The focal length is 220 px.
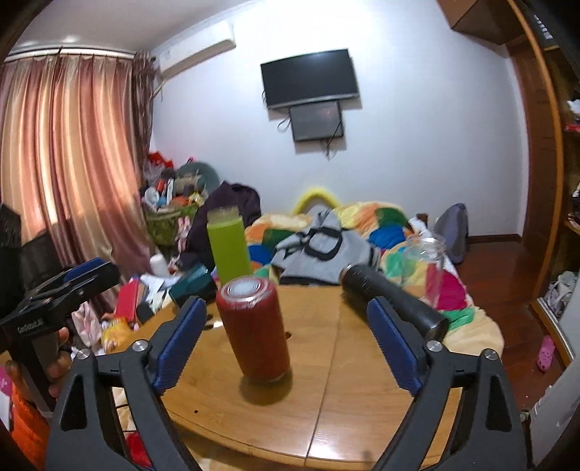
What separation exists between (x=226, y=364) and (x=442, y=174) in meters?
1.966

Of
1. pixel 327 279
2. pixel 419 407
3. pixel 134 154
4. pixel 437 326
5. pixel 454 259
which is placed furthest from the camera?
pixel 134 154

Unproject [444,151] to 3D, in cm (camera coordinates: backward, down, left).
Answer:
(-138.5, -72.8, -131.2)

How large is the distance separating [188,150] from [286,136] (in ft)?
3.313

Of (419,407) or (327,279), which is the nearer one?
(419,407)

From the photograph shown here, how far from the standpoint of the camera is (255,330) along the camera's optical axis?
0.632ft

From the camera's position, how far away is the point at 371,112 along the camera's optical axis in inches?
57.17

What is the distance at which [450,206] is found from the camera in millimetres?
1539

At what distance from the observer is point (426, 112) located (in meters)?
1.311

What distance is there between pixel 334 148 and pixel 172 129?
1652mm

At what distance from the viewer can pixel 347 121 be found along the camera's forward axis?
1540 millimetres

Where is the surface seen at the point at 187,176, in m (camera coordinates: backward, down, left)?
(-1.911, -0.597, 0.913)

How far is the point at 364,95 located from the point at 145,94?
2.180 meters

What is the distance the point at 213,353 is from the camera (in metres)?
0.291

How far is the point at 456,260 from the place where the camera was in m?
1.347

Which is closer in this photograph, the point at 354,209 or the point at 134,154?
the point at 354,209

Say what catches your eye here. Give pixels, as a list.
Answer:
- colourful quilt [363,232]
- black cylinder [393,303]
- clear glass jar [424,266]

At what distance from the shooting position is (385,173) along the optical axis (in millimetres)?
1620
